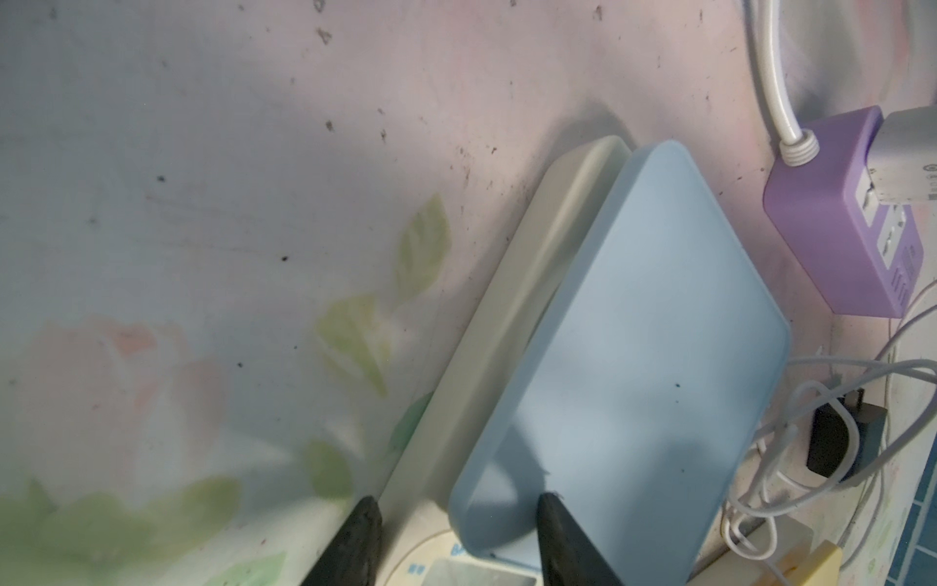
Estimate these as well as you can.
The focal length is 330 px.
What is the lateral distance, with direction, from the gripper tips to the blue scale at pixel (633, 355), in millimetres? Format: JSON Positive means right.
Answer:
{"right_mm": 56}
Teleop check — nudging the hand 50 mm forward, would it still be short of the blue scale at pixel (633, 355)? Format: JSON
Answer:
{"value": false}
